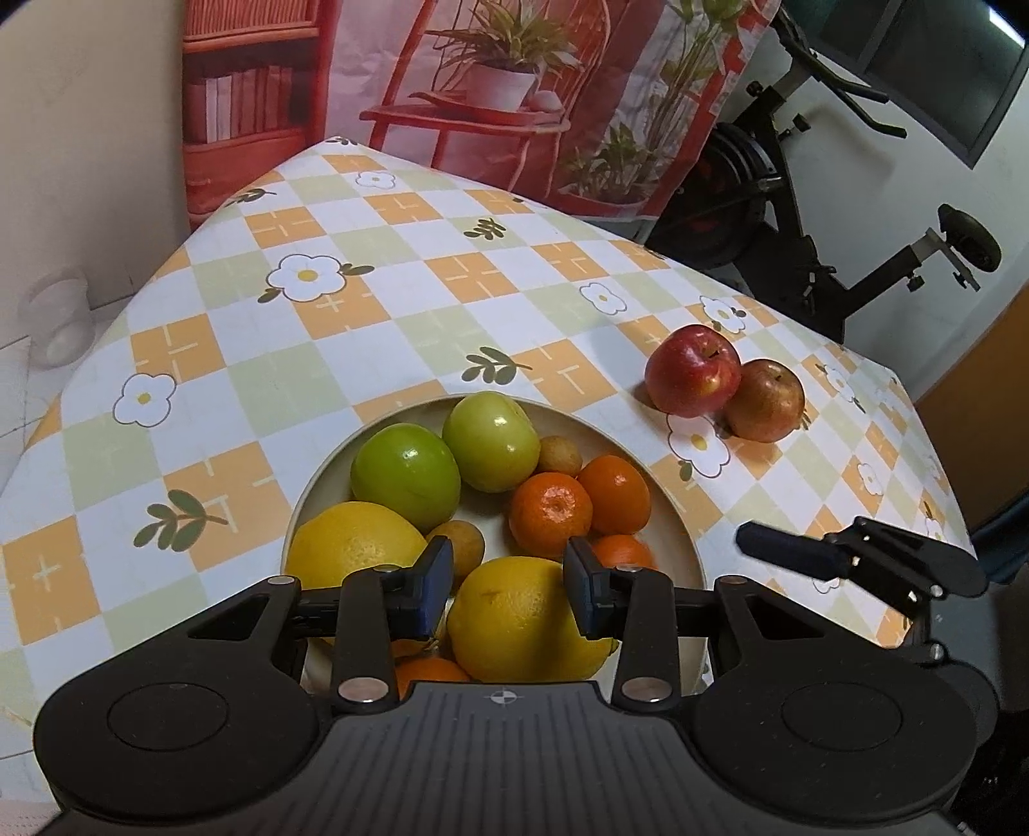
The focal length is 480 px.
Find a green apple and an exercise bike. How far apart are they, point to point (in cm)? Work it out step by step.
Green apple: at (491, 436), depth: about 21.2 cm
Exercise bike: at (712, 224), depth: about 124.7 cm
Difference in the image plane: about 88.8 cm
Depth difference = 124.7 - 21.2 = 103.5 cm
Total distance = sqrt(difference in the image plane^2 + depth difference^2) = sqrt(88.8^2 + 103.5^2) = 136.4 cm
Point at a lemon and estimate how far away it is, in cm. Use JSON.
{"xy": [512, 628], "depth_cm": 14.0}
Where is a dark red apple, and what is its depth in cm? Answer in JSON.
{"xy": [691, 375], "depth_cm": 28.6}
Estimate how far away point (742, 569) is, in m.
0.27
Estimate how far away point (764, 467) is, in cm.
33.0
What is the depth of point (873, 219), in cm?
103.1
